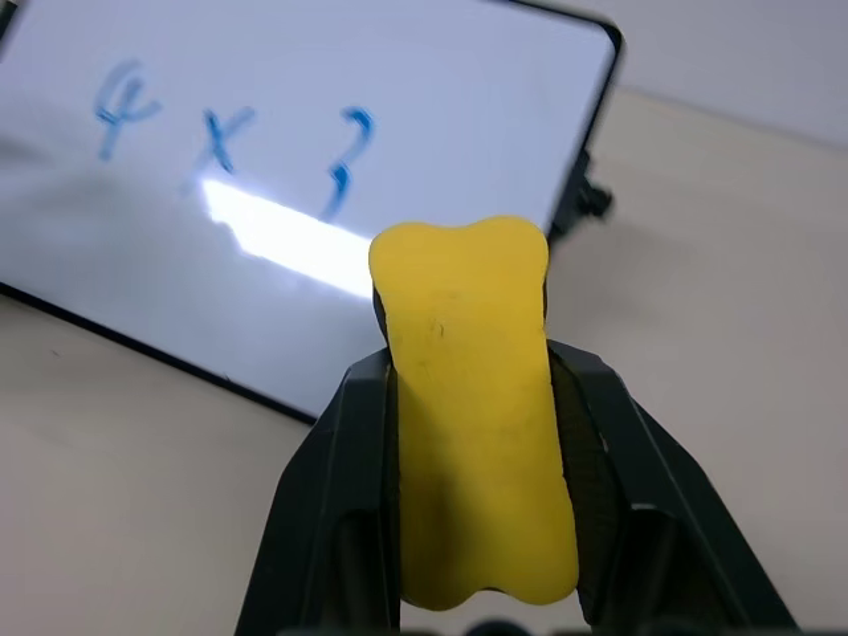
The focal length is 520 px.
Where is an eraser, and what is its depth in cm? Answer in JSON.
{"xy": [471, 411], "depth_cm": 8.4}
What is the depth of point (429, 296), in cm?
9.3
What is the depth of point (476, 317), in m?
0.091
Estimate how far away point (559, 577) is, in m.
0.075
